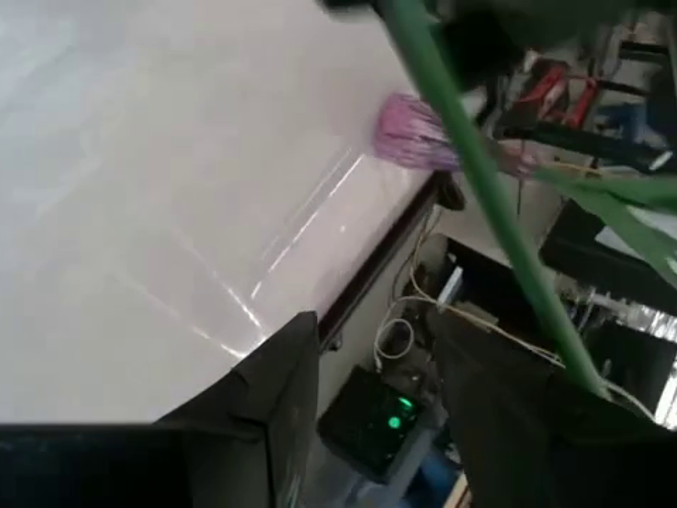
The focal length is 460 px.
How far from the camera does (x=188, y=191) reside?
30.4cm

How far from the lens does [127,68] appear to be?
0.242 metres

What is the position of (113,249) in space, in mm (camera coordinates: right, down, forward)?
(-137, -3, 275)

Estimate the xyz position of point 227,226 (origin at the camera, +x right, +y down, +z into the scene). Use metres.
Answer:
(-0.084, -0.021, 0.344)

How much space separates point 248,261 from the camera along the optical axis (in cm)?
38.0

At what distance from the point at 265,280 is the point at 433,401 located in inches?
110.49

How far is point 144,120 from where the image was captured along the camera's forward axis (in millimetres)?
260

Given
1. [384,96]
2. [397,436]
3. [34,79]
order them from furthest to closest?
[397,436] > [384,96] > [34,79]

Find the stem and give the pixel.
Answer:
(498, 212)

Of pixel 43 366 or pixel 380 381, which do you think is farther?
pixel 380 381

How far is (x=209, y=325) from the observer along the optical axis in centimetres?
36.9

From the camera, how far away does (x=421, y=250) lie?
3003mm

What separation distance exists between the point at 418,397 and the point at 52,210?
9.780ft

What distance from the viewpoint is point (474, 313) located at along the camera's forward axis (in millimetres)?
3350

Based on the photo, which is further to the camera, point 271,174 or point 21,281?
point 271,174

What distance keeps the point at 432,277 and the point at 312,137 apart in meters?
3.013

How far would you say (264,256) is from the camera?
1.285 feet

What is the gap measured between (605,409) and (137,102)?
26.5 cm
